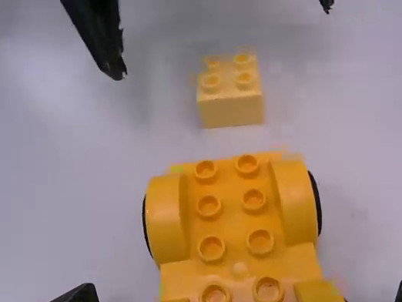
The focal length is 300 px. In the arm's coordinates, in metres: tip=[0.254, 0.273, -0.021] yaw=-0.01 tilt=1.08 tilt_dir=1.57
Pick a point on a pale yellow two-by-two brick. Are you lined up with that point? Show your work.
Pale yellow two-by-two brick: at (230, 101)
Spot straight below the gripper: (248, 299)
Error right in the image ≈ -0.007 m
Error up in the image ≈ 0.092 m
Image right, in the arm's axes = (cos(yaw), sin(yaw)) = (cos(-0.01), sin(-0.01)) = (1.000, -0.010)
Image up, in the arm's axes = (-sin(yaw), cos(yaw)) = (0.010, 1.000)
Move = error right × image right + error up × image up = -0.007 × (1.000, -0.010) + 0.092 × (0.010, 1.000) = (-0.006, 0.092) m
Target = tip + move = (0.254, 0.273) + (-0.006, 0.092) = (0.248, 0.365) m
Length of the move = √((-0.006)² + 0.092²) = 0.092 m
Lined up (within 0.02 m)? 0.092 ≥ 0.02, so no
